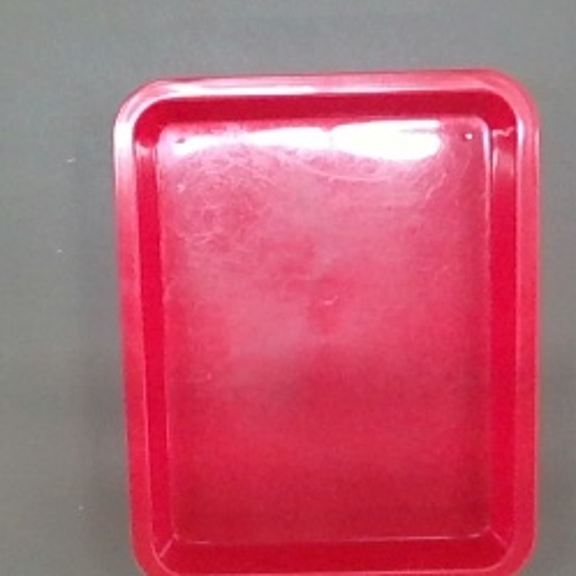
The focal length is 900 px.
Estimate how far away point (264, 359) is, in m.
0.599
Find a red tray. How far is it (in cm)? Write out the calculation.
Location: (329, 234)
Endpoints: (125, 337), (534, 326)
Size in pixels = sqrt((534 - 125)^2 + (337 - 326)^2) = 409 px
Physical size ≈ 25.9 cm
Distance from the camera = focal length * physical size / size in pixels = 900 * 25.9 / 409 = 57.0 cm
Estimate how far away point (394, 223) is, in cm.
58.7
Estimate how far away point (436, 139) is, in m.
0.579
